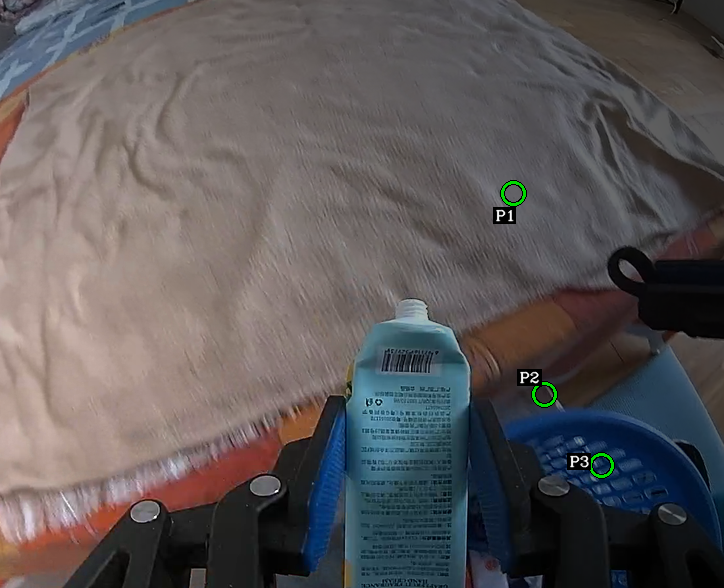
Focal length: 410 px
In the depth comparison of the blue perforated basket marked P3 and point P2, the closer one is the blue perforated basket marked P3.
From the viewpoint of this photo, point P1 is 0.231 m away.
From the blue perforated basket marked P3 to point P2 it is 0.211 m.
